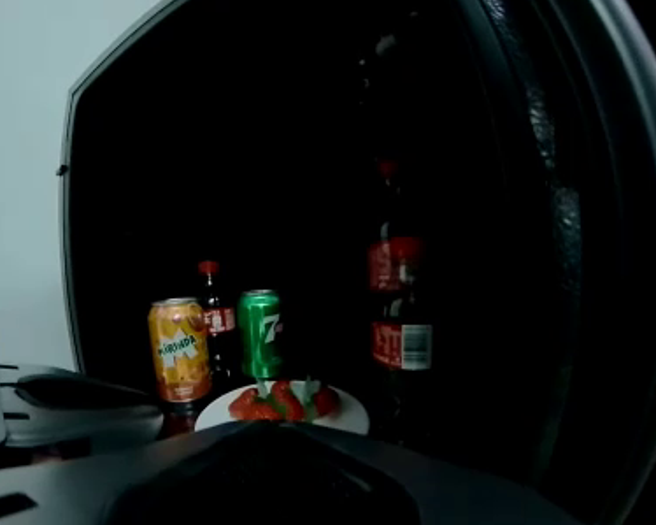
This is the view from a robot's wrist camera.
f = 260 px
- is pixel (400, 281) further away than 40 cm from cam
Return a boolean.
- False
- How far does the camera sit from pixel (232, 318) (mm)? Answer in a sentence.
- The camera sees pixel (232, 318) at a depth of 304 mm.
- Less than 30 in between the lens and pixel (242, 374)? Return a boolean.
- True
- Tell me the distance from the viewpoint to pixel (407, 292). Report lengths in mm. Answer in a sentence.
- The camera is separated from pixel (407, 292) by 189 mm.
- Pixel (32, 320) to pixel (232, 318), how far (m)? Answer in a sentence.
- The distance from pixel (32, 320) to pixel (232, 318) is 0.407 m.
